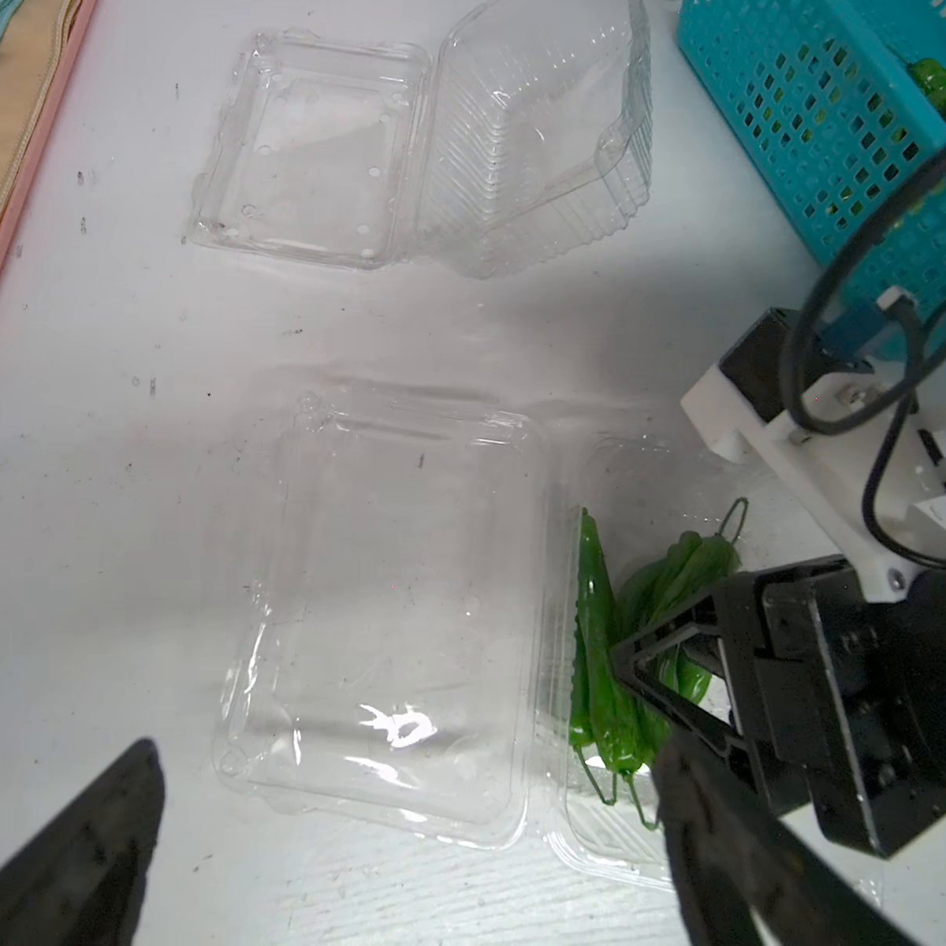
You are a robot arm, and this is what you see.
how far should the hand go to the side and up or down to be in front of the container seen at (378, 159) Correction is 0.5 in to the left and 3.9 in up.
Please find the distance between the lid seen at (383, 681) and the gripper's fingertips. 6.9 in, roughly.
camera to the container seen at (378, 159) distance pls The container seen at (378, 159) sits about 14.0 in away.
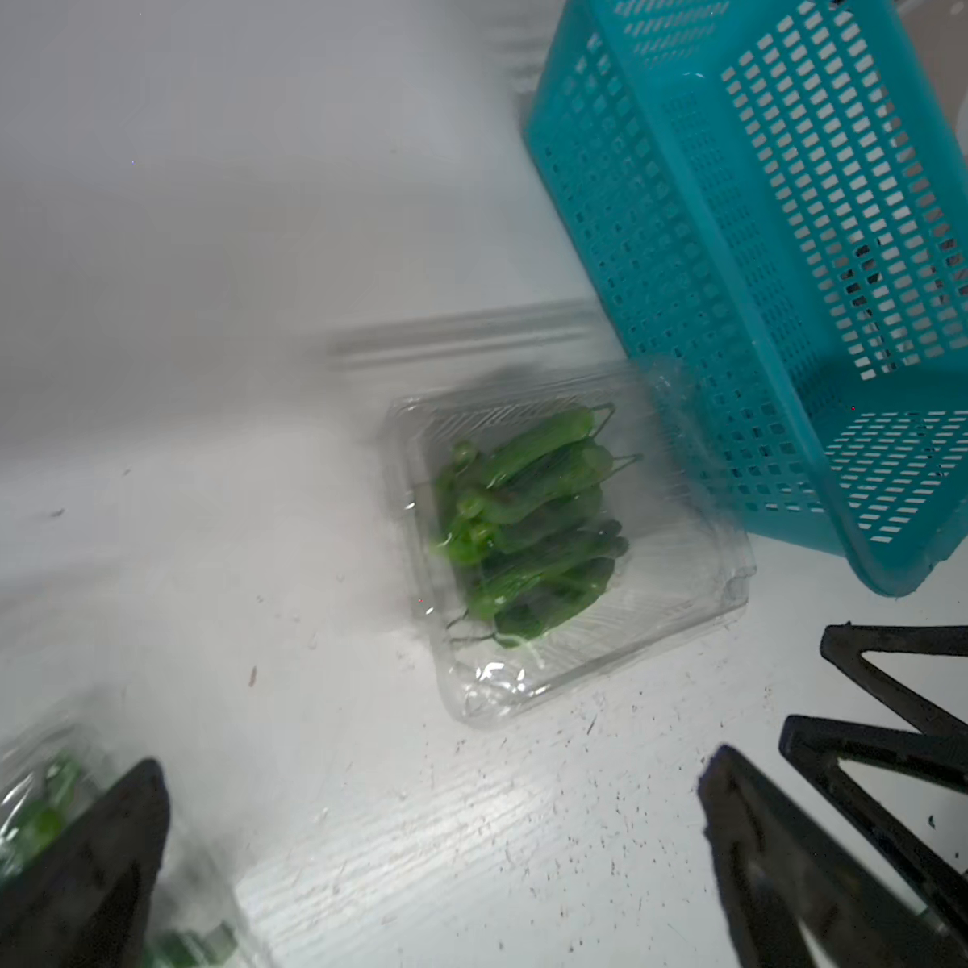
Please find the distance between the container seen at (486, 415) and the gripper's fingertips. 9.2 in, roughly.
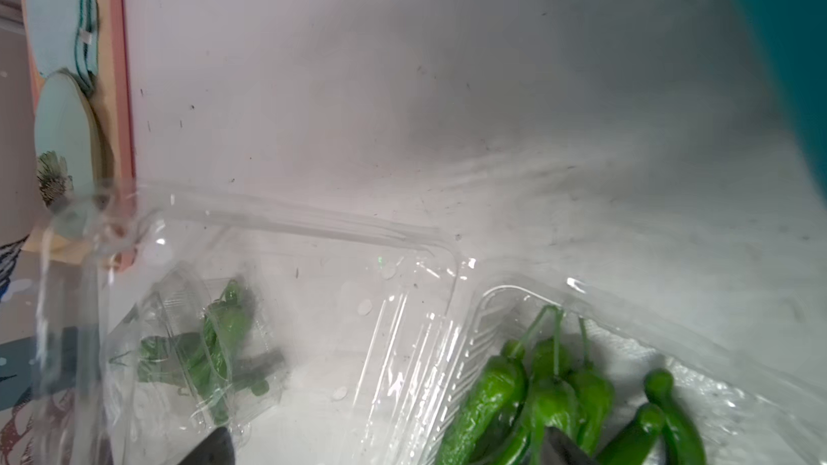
Please find the distance between the container seen at (384, 318) and the gripper's fingertips. 5.4 in, roughly.
